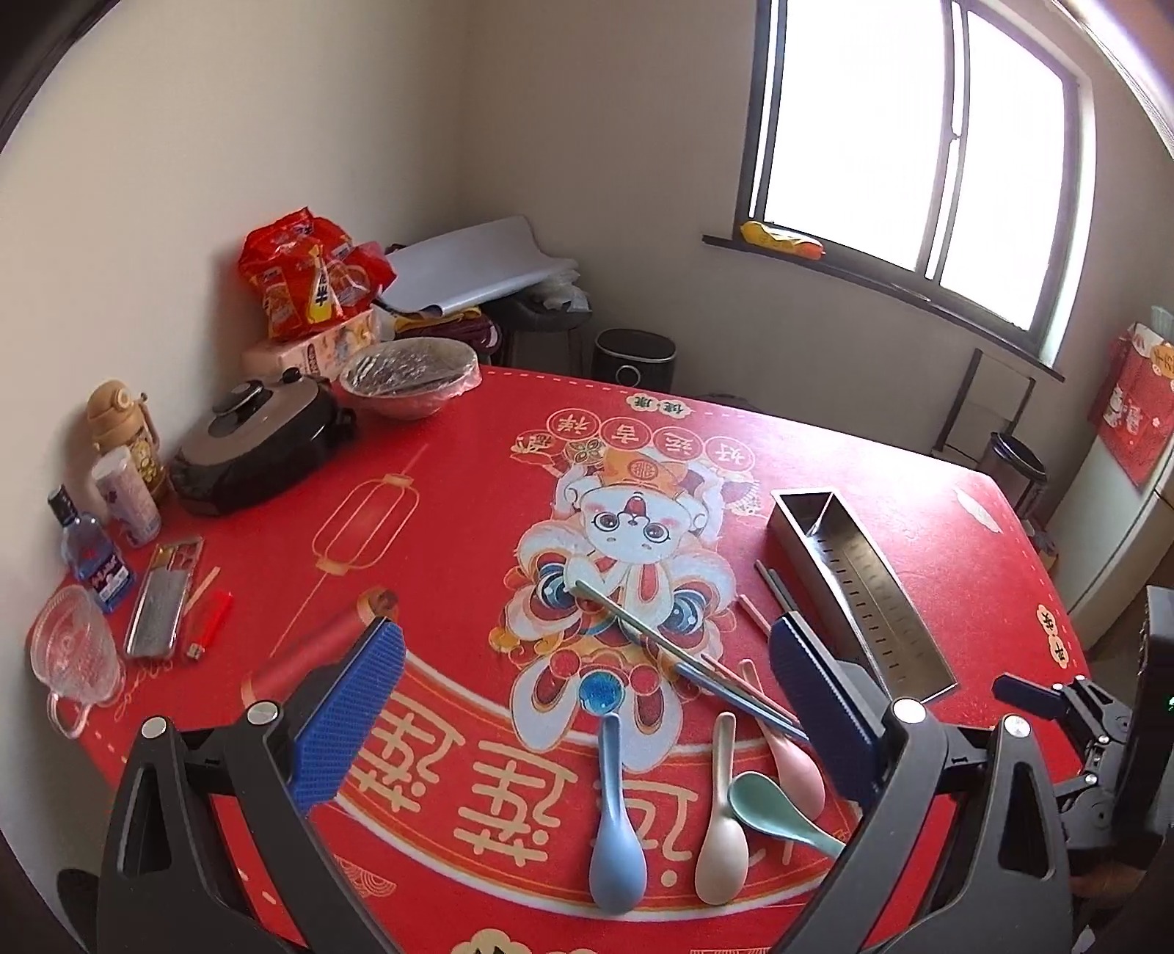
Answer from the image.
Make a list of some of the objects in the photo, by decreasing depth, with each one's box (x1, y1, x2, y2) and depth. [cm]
red snack bag: [238, 208, 394, 341], 56.7 cm
plastic-covered bowl: [339, 337, 481, 420], 56.1 cm
black electric pot: [170, 368, 356, 515], 44.6 cm
metal cutlery tray: [770, 489, 956, 702], 37.9 cm
chopstick: [571, 580, 809, 744], 31.5 cm
pink spoon: [740, 659, 825, 821], 25.0 cm
green spoon: [728, 772, 845, 859], 24.2 cm

